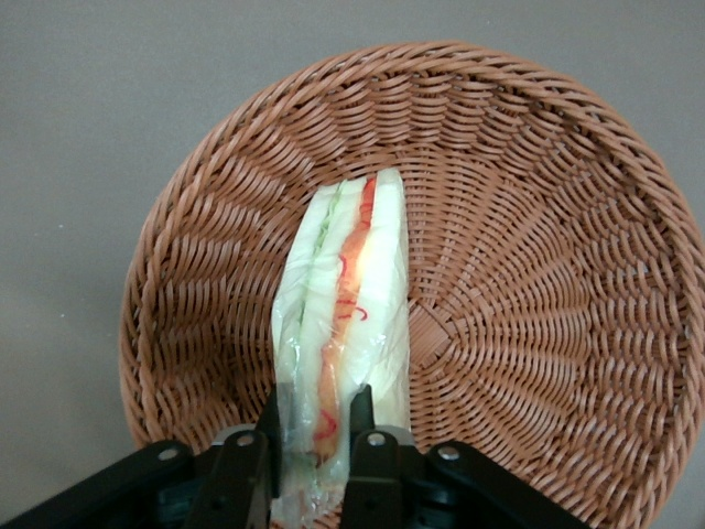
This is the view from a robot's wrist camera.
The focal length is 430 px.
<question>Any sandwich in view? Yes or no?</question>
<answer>yes</answer>
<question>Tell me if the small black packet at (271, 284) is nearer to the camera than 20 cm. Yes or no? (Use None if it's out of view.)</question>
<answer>None</answer>
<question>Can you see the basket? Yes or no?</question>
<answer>yes</answer>
